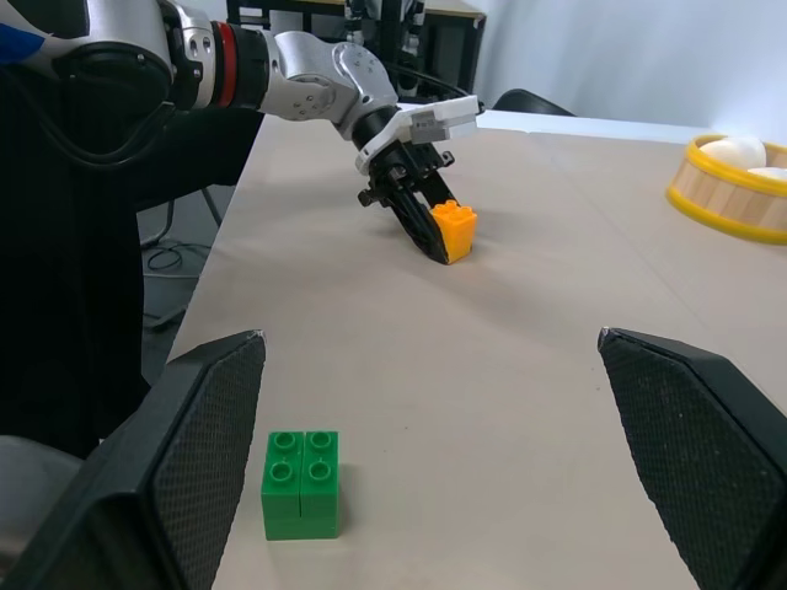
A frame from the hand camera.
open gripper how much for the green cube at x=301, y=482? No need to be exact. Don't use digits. Three centimetres
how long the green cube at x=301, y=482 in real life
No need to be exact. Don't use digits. Five centimetres
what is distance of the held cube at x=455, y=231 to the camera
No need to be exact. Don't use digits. Thirty-nine centimetres
